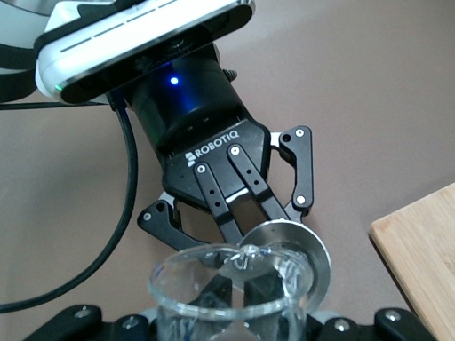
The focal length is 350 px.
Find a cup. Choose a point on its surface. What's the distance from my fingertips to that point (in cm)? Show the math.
Where the fingertips would meet: pixel (246, 293), depth ≈ 16.4 cm
Cup: pixel (226, 286), depth ≈ 14.5 cm
Forward = object depth - fingertip depth = 14.5 - 16.4 = -1.9 cm
Right of the fingertips ≈ -0.7 cm
Down from the fingertips ≈ -1.0 cm
Total distance = sqrt(forward^2 + right^2 + down^2) = sqrt((-1.9)^2 + (-0.7)^2 + (-1.0)^2) = 2.3 cm
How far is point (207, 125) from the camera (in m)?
0.234
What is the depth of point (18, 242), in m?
0.374
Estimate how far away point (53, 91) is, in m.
0.177
